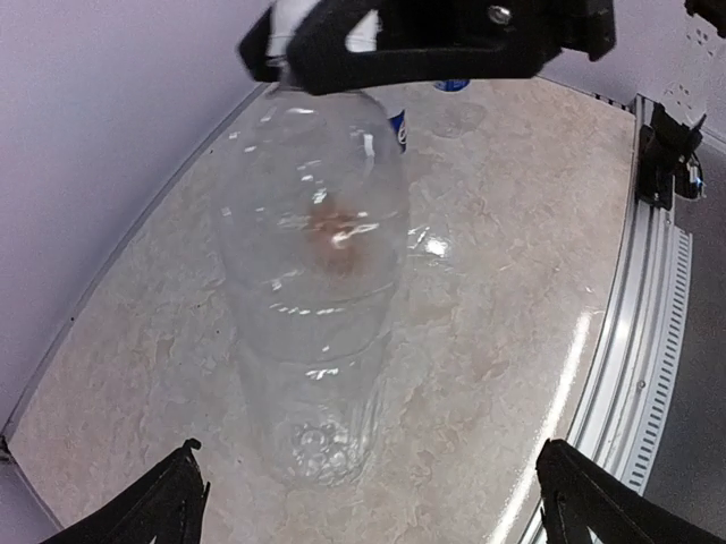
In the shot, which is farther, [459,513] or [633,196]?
[633,196]

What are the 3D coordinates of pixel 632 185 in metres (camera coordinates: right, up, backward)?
(0.444, 0.145, -0.551)

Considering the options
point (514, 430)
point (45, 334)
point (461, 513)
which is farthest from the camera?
point (45, 334)

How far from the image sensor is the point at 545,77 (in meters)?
0.753

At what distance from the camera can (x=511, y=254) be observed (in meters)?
0.515

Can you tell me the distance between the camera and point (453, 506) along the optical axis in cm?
37.9

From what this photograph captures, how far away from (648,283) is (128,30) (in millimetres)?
850

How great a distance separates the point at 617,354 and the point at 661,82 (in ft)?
2.005

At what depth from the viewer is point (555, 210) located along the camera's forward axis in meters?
0.541

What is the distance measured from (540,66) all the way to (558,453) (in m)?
0.116

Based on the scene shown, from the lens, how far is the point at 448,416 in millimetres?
427

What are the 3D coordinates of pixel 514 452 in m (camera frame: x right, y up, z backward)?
(0.169, -0.202, -0.398)

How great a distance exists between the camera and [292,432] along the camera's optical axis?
1.431ft

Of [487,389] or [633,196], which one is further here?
[633,196]

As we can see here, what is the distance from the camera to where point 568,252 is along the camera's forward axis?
1.664 ft

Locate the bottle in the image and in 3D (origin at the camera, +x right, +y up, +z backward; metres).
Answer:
[312, 341], at (-0.063, -0.084, -0.482)

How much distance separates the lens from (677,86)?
413 millimetres

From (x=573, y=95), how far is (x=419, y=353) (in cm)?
59.6
